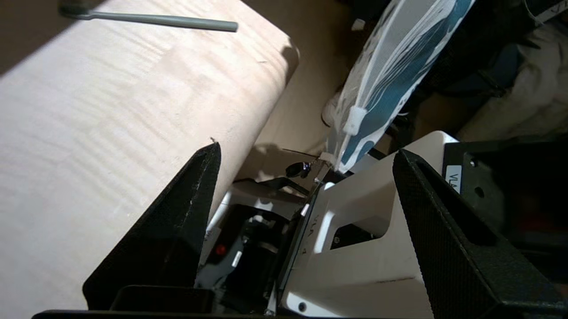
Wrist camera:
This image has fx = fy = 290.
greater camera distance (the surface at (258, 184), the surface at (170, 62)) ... surface at (258, 184)
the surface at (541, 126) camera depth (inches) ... 48.2
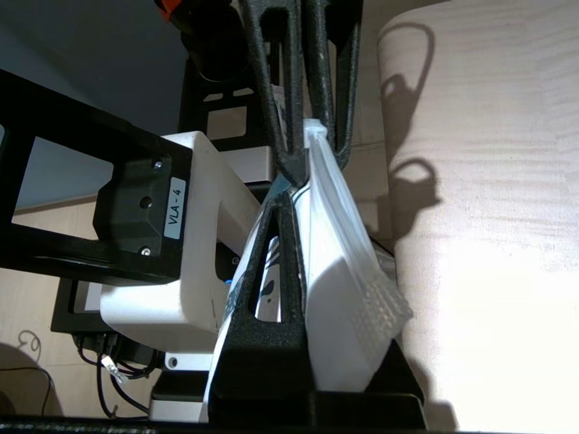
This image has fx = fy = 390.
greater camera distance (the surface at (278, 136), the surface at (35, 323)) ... surface at (35, 323)
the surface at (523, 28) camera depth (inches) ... 14.7
